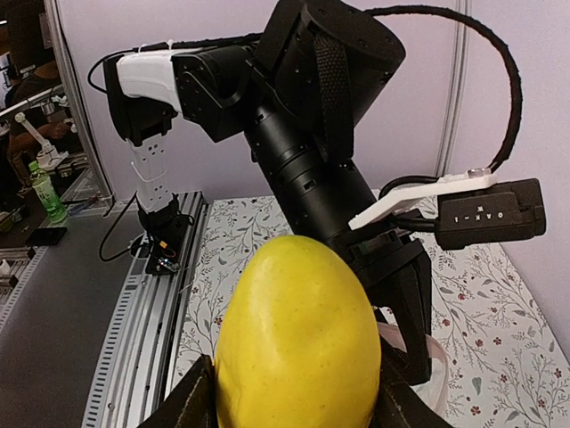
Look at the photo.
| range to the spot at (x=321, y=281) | 80 mm |
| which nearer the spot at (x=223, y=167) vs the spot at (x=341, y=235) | the spot at (x=341, y=235) |
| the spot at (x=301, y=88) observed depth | 149 mm |
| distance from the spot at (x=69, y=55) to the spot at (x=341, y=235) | 848 mm |
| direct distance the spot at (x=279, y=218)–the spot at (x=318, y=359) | 680 mm |
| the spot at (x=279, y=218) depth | 746 mm |
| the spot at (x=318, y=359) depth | 67 mm |
